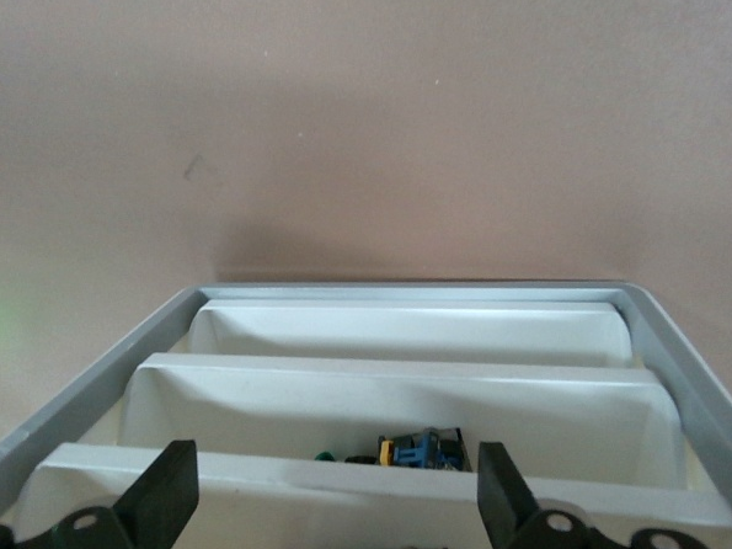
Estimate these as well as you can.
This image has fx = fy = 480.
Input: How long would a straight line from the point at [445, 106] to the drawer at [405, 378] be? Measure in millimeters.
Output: 143 millimeters
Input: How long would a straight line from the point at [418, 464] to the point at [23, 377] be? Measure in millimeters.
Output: 383 millimeters
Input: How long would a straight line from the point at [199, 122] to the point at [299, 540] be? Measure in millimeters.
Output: 232 millimeters
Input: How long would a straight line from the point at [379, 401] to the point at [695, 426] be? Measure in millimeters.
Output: 132 millimeters
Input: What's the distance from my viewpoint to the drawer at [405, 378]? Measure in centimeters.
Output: 22.2 centimeters
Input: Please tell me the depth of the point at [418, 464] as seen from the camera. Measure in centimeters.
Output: 22.2 centimeters
